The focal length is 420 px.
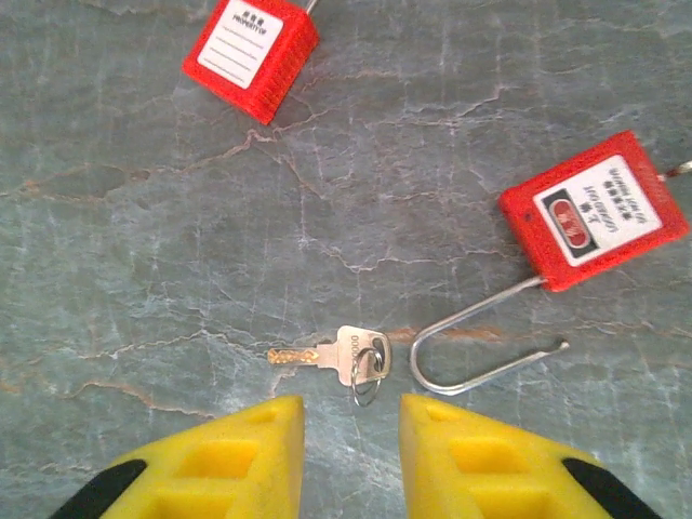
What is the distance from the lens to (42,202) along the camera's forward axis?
0.213 metres

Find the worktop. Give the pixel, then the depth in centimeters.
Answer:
(130, 270), 20.0 centimeters

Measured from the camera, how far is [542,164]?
0.528ft

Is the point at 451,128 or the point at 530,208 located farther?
the point at 451,128

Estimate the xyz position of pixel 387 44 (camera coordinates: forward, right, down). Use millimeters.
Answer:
(176, 16, -88)

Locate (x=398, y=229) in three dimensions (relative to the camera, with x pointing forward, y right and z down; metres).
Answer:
(0.172, 0.020, -0.011)

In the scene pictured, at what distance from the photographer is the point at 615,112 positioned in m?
0.156

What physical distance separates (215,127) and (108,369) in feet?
0.412

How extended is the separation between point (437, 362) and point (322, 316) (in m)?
0.050

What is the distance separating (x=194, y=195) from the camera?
194mm

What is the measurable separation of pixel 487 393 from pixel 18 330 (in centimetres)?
22.8

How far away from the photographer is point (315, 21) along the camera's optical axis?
18.4cm

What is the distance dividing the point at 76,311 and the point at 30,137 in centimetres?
9.4

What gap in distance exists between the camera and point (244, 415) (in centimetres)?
7.9

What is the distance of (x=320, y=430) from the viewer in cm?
17.6

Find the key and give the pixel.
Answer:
[322, 355]

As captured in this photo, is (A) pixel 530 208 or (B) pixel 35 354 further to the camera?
(B) pixel 35 354

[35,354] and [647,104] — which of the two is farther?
[35,354]

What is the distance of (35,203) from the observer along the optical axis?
0.701 ft
